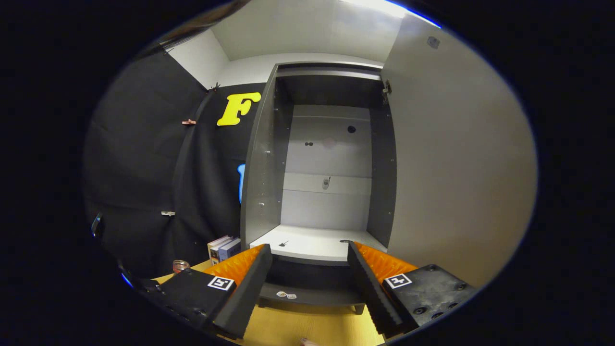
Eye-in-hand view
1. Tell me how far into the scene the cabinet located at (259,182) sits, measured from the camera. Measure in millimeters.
386
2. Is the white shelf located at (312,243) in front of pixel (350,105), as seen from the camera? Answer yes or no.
Yes.
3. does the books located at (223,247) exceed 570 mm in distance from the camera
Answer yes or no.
No.
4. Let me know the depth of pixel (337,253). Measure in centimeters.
33.2
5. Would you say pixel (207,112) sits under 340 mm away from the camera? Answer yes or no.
No.
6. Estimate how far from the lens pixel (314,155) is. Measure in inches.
24.3
